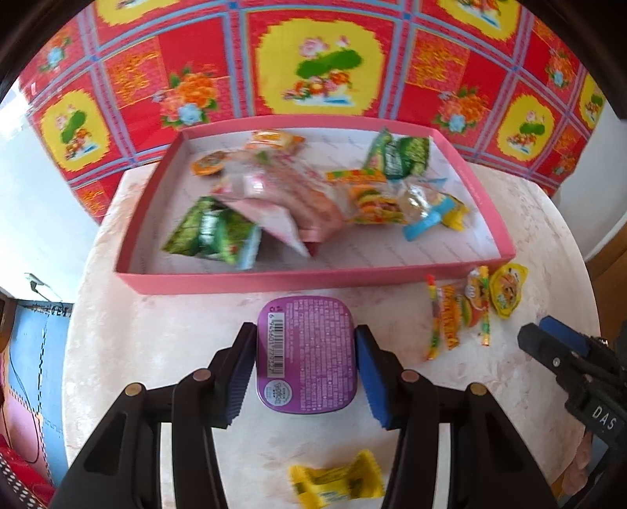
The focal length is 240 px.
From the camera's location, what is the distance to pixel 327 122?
21.2 centimetres

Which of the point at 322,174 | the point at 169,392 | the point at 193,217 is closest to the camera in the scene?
the point at 169,392

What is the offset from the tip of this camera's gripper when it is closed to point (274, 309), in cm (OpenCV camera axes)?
(-1.4, -1.4, -1.4)

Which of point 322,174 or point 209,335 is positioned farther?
point 322,174

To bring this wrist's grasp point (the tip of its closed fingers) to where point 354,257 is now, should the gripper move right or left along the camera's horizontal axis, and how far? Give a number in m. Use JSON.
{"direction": "right", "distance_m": 0.034}

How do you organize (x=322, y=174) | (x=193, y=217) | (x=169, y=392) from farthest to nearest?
1. (x=322, y=174)
2. (x=193, y=217)
3. (x=169, y=392)

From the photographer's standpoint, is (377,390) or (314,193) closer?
(377,390)

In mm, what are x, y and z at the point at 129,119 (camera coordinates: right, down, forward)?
(-188, -159, 170)

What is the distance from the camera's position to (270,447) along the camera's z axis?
101 mm

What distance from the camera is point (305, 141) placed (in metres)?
0.224

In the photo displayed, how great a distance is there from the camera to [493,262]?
126 millimetres

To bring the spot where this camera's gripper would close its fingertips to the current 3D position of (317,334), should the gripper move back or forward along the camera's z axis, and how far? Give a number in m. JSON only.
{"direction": "back", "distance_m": 0.021}

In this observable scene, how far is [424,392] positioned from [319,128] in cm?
24.0

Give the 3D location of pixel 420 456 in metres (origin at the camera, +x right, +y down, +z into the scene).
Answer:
(0.030, 0.049, 0.041)

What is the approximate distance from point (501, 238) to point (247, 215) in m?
0.190

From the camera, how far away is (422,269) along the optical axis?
0.125 metres

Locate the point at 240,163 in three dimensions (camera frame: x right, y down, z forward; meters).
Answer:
(-0.032, -0.052, 0.110)

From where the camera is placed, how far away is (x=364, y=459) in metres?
0.086

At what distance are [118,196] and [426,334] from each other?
307 mm

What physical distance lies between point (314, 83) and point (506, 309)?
25.2 centimetres

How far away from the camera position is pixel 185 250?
0.136 meters

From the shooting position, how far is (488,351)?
125 mm

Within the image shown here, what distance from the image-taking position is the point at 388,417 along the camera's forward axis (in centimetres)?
6.3

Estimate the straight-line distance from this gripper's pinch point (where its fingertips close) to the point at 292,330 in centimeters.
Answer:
2.1

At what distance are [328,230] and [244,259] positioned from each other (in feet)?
0.155

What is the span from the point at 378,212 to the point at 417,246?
0.142ft

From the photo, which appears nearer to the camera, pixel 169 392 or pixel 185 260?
pixel 169 392
